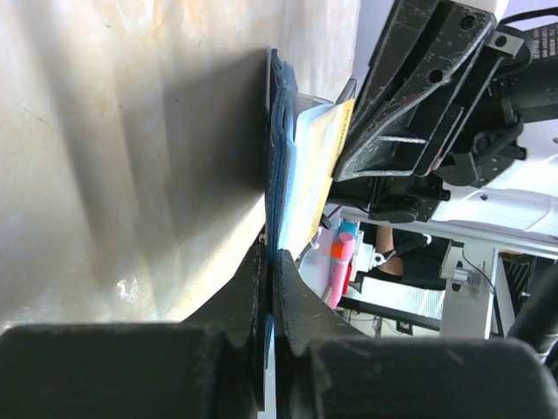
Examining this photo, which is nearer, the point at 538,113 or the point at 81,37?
the point at 81,37

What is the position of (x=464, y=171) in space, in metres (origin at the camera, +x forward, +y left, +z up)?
(0.346, -0.168, 0.034)

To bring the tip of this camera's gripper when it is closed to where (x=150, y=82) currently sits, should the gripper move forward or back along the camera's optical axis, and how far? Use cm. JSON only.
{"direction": "back", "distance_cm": 2.0}

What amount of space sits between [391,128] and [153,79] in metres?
0.148

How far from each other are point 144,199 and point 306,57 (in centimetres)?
24.6

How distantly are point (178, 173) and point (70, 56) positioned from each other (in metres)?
0.070

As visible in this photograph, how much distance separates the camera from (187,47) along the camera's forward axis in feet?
0.488

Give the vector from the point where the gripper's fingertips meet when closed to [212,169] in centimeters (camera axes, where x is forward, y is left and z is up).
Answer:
(4.3, 3.0, 4.0)

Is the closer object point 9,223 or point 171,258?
point 9,223

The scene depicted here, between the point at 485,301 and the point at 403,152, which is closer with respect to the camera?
the point at 403,152

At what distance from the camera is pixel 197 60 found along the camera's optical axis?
157mm

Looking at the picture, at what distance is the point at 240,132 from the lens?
0.720 ft

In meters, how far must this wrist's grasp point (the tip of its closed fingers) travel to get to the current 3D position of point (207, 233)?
0.062

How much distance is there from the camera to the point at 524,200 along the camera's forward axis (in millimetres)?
421

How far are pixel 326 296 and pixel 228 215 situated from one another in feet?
2.378

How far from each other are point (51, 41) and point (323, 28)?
0.338 metres

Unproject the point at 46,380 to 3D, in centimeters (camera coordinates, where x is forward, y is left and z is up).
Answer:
(3.0, 1.9, -1.4)

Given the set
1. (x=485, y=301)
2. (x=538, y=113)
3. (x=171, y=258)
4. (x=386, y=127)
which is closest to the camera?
(x=171, y=258)

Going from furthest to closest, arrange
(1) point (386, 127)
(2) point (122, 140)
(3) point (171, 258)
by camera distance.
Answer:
(1) point (386, 127), (3) point (171, 258), (2) point (122, 140)

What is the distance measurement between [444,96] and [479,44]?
0.033 meters

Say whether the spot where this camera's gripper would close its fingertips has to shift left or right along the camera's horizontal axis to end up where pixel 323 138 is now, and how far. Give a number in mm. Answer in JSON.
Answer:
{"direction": "right", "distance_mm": 24}

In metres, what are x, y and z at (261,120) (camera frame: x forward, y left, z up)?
(0.250, 0.012, 0.059)

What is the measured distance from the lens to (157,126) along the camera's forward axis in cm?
13.8

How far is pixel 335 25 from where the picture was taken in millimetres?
439

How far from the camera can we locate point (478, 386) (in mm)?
31

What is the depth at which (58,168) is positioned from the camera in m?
0.099

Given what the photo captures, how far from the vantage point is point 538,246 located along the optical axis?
30.21 inches
